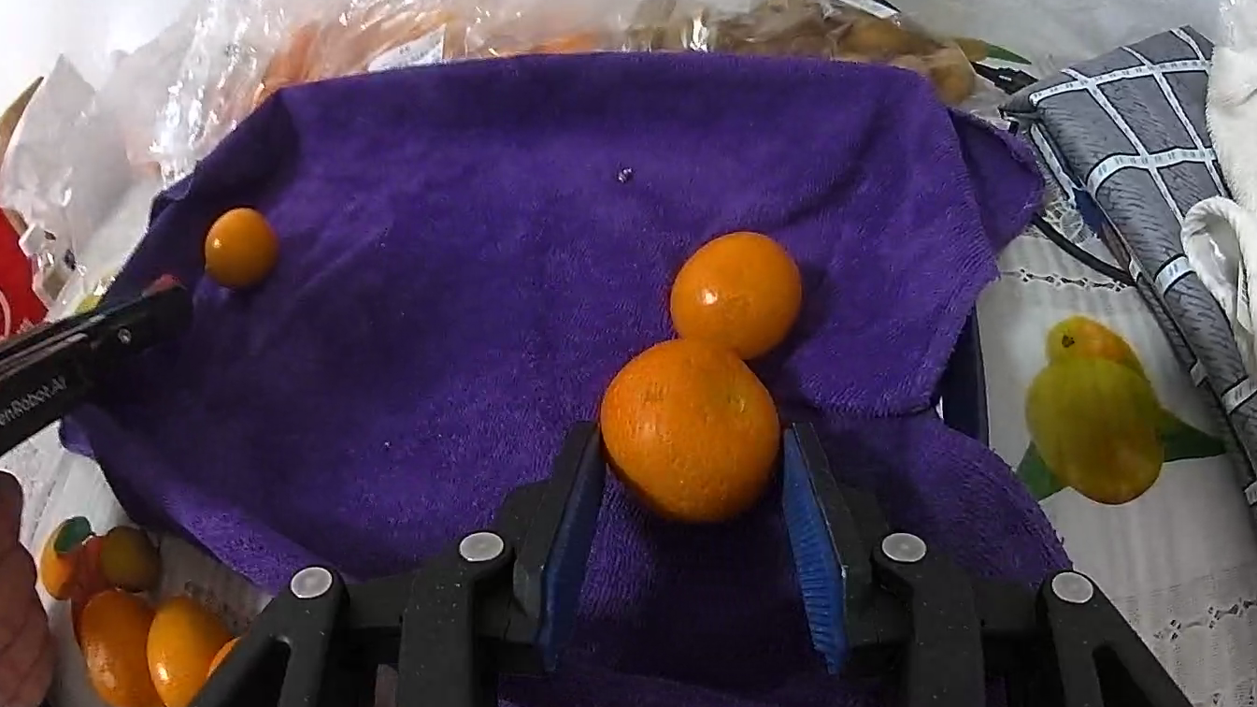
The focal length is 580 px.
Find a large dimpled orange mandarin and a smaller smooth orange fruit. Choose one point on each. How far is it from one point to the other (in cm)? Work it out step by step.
Large dimpled orange mandarin: at (691, 429), depth ≈ 10.5 cm
Smaller smooth orange fruit: at (737, 294), depth ≈ 13.8 cm
Gap in the image plane ≈ 2.7 cm
Depth gap = 13.8 − 10.5 = 3.3 cm
Straight-line distance = √(gap in the image plane² + depth gap²) = √(2.7² + 3.3²) = 4.3 cm
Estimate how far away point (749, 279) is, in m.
0.139
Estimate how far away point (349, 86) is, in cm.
23.7
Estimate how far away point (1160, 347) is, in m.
0.145
